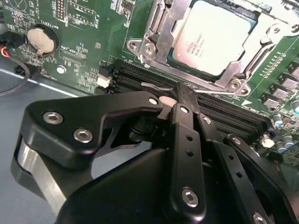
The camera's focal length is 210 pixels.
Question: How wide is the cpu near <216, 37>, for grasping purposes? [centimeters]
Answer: Maybe 4.3 cm.

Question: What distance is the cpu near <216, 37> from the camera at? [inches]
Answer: Somewhere near 5.4 in.

